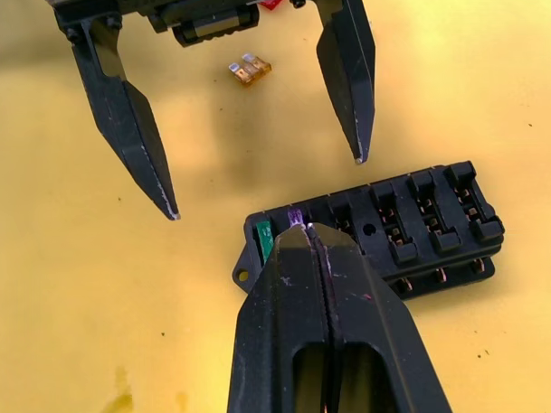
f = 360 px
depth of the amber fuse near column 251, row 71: 7.2 inches
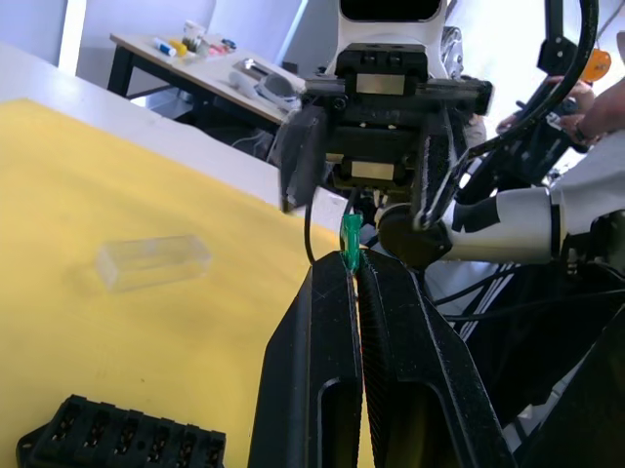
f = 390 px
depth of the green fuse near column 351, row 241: 3.7 inches
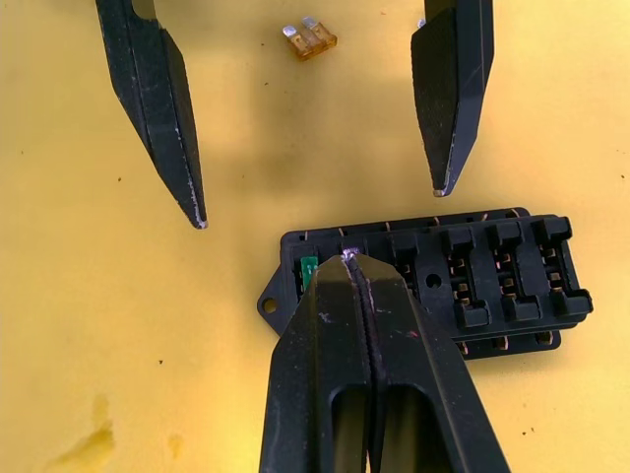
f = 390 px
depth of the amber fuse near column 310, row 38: 6.2 inches
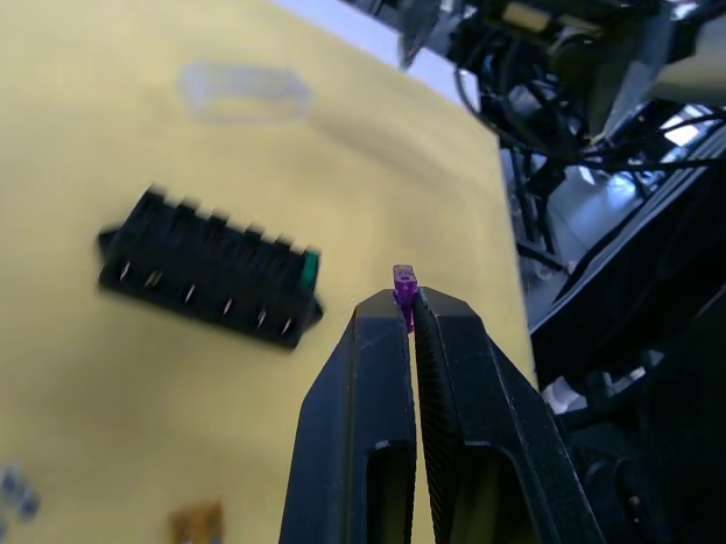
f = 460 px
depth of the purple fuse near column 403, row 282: 3.9 inches
